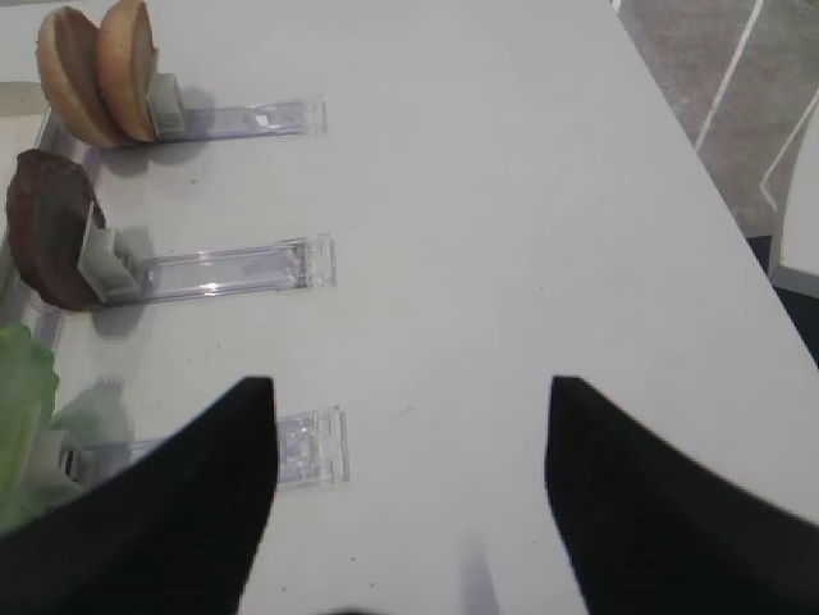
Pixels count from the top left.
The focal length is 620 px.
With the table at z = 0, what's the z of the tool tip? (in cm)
The tool tip's height over the table is 20.4 cm.
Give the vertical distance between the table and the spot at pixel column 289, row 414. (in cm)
Relative to the table, the height of the spot at pixel column 289, row 414 is 0.0 cm.
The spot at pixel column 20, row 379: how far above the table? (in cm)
Relative to the table, the height of the spot at pixel column 20, row 379 is 6.2 cm.
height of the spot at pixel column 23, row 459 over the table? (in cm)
Relative to the table, the height of the spot at pixel column 23, row 459 is 5.0 cm.
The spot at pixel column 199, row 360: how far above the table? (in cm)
Relative to the table, the height of the spot at pixel column 199, row 360 is 0.0 cm.
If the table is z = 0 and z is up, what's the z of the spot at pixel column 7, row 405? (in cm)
Relative to the table, the height of the spot at pixel column 7, row 405 is 6.7 cm.
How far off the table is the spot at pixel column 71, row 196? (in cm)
Relative to the table, the height of the spot at pixel column 71, row 196 is 6.5 cm.
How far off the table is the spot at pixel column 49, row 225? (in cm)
The spot at pixel column 49, row 225 is 7.6 cm above the table.
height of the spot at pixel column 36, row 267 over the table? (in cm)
The spot at pixel column 36, row 267 is 7.2 cm above the table.
